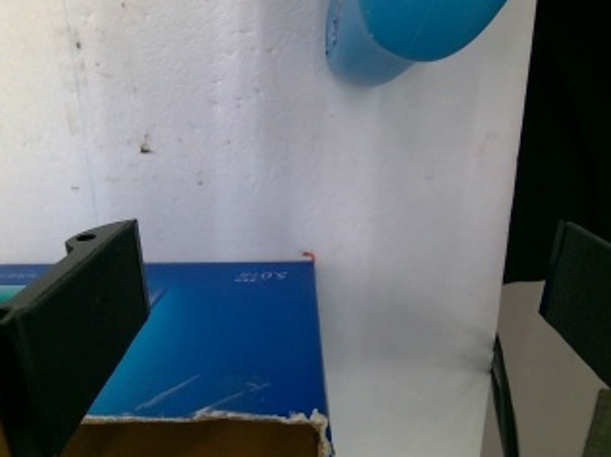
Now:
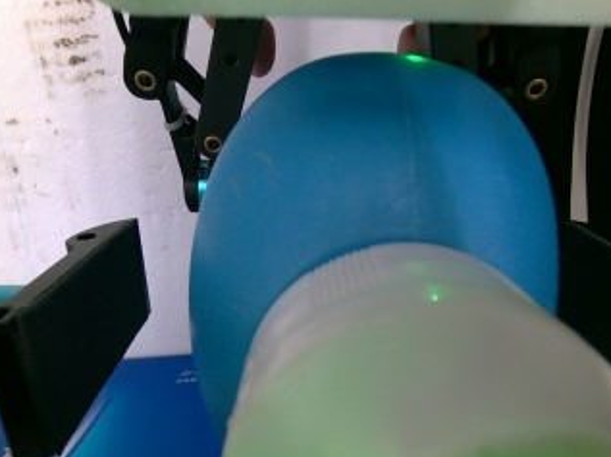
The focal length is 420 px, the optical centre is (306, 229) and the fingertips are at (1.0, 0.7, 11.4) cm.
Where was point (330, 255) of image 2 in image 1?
out of view
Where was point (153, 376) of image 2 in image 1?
[209, 278]
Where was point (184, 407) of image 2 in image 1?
[242, 308]
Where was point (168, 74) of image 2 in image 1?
out of view
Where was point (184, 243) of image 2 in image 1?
[249, 138]
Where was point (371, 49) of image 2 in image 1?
out of view
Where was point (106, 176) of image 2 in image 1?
[173, 58]
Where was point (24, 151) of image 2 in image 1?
[88, 25]
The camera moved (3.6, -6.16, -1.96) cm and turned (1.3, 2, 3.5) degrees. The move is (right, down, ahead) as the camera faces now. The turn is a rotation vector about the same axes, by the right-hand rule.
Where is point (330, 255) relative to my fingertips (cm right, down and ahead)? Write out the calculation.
Match in image 1: out of view, so can't triangulate
Depth ≈ 6.9 cm
Right of the camera = (x - centre x) · depth / focal length = (330 - 306) · 6.9 / 420 = 0.4 cm
Down from the camera = (y - centre y) · depth / focal length = (255 - 229) · 6.9 / 420 = 0.4 cm
From the fingertips = (right, down, depth) - fingertips = (0.4, 0.4, 6.9) - (1.0, 0.7, 11.4) = (-0.6, -0.3, -4.5) cm
Is that point where the fingertips would close? maybe
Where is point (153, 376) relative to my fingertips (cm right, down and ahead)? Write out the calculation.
Match in image 1: (209, 278)
Lens distortion: small
Without the rotation = (209, 278) rotated by (-1.3, -2, -3.5) degrees = (197, 295)
Shift in y = 295 - 376 = -81 px
Pixels from centre = 295 - 229 = 66 px
Depth = (focal length · move down - pixels from centre · move ahead) / shift = (420 · (-6.16) - 66 · (-1.96)) / (-81) = (-2587.2 - (-129.36)) / (-81) = -2457.84 / (-81) = 30.3 cm
Right of the camera = (x - centre x) · depth / focal length = (153 - 306) · 30.3 / 420 = -11.0 cm
Down from the camera = (y - centre y) · depth / focal length = (376 - 229) · 30.3 / 420 = 10.6 cm
From the fingertips = (right, down, depth) - fingertips = (-11.0, 10.6, 30.3) - (1.0, 0.7, 11.4) = (-12.0, 9.9, 18.9) cm
Is that point where the fingertips would close? no
